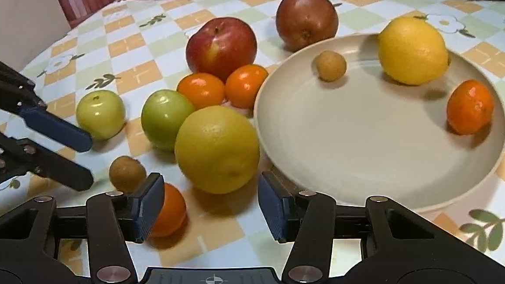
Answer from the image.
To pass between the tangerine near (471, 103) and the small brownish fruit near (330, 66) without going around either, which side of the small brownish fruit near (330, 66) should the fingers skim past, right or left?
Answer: Right
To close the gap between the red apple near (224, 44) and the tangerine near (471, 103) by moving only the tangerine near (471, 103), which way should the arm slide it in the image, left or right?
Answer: Left
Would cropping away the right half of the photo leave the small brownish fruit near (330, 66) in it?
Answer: No
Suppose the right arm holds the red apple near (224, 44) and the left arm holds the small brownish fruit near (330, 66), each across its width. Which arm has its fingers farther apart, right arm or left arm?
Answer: Right arm
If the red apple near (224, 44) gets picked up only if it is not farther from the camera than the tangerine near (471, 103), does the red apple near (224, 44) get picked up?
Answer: No
